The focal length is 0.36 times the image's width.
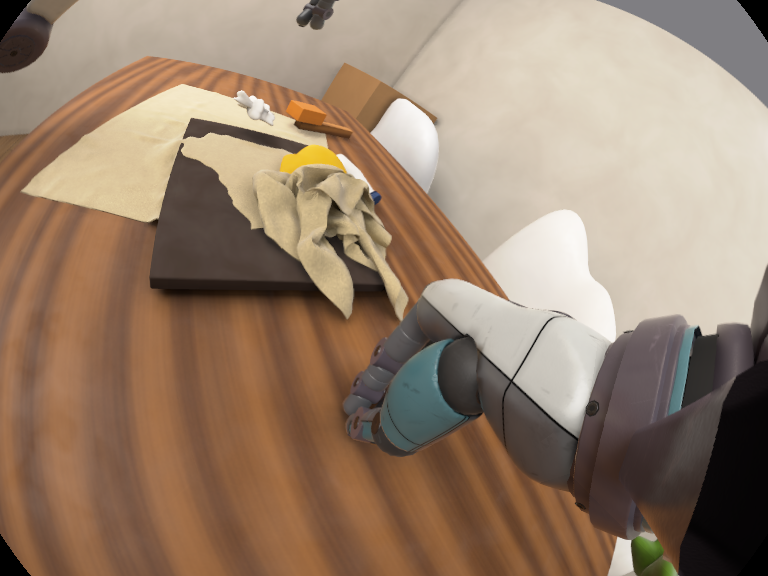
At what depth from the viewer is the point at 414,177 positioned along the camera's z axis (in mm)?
1054

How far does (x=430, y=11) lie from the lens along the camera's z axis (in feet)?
4.34

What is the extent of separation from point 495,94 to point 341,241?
157.1 centimetres

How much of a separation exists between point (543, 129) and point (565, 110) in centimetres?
16.9

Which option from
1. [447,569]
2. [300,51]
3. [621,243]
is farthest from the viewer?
[300,51]

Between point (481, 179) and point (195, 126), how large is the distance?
1.37 metres

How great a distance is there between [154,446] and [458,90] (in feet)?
6.54

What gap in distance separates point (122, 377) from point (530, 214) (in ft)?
4.66

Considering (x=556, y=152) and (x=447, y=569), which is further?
(x=556, y=152)

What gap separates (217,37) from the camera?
978mm

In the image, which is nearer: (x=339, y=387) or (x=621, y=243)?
(x=339, y=387)

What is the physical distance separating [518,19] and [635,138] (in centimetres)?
113.7

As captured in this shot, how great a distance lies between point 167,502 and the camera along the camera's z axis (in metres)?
0.09

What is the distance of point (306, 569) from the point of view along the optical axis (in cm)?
10.1

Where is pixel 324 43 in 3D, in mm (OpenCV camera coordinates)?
(-414, -1702, 1345)

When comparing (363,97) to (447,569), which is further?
(363,97)

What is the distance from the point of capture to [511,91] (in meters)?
1.15

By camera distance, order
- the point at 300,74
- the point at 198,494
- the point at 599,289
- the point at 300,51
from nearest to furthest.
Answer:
the point at 198,494
the point at 599,289
the point at 300,51
the point at 300,74

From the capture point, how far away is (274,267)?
23.0 centimetres

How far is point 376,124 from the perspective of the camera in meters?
1.41

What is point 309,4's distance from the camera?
0.21 meters

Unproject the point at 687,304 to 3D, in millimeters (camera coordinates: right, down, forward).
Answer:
(1207, 66, 606)

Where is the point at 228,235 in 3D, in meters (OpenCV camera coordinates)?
(-0.142, -0.048, 0.220)
